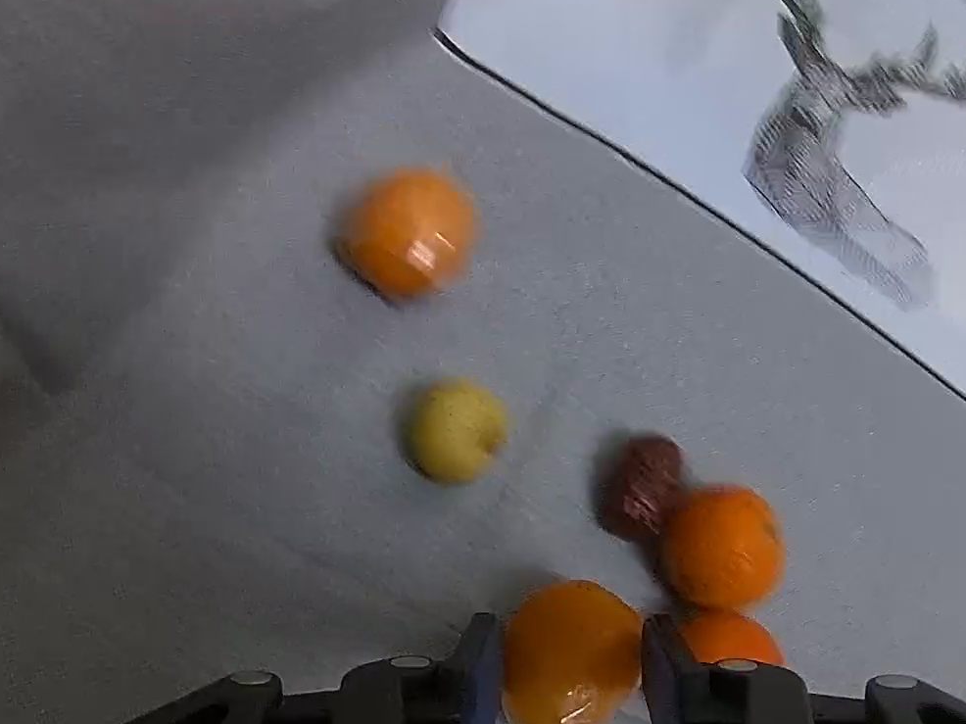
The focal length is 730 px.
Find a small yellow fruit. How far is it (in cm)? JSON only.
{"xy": [459, 425], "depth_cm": 18.5}
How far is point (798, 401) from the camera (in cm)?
27.5
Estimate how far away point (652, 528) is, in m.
0.208
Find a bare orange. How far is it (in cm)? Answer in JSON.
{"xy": [721, 536], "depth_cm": 19.9}
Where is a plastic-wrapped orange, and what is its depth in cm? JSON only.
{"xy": [410, 231], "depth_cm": 19.4}
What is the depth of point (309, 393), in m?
0.190
